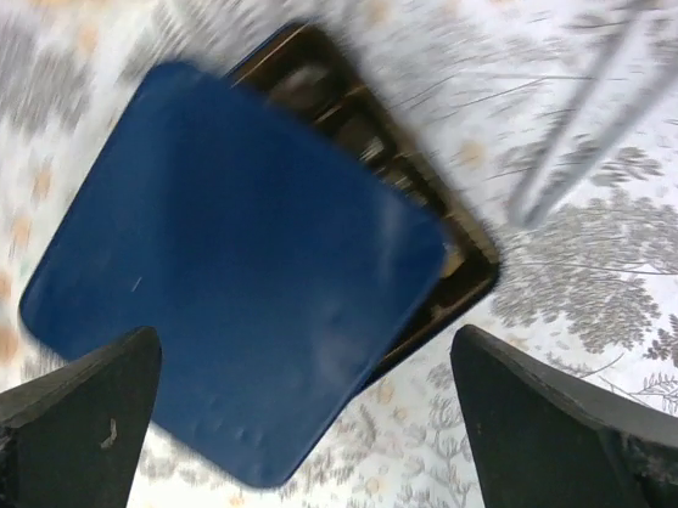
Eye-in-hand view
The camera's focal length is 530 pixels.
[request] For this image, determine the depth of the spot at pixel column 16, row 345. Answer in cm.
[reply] About 34.4 centimeters.
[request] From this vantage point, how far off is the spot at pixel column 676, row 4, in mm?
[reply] About 343 millimeters.
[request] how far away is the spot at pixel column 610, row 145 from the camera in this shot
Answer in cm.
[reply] About 34.9 centimeters.
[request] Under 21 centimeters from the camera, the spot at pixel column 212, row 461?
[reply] No.
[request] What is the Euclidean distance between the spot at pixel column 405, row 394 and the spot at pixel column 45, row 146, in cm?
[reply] About 29.0 centimeters.
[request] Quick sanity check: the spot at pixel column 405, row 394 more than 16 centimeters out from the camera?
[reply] Yes.
